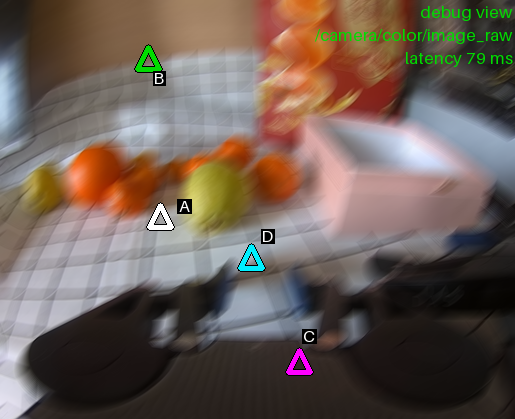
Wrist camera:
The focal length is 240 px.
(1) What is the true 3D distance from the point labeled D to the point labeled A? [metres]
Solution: 0.109 metres
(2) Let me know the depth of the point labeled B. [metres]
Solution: 0.327 metres
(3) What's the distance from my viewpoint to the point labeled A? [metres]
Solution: 0.234 metres
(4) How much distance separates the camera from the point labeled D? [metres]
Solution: 0.190 metres
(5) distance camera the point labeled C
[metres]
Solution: 0.052 metres
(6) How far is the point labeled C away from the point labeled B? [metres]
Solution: 0.459 metres
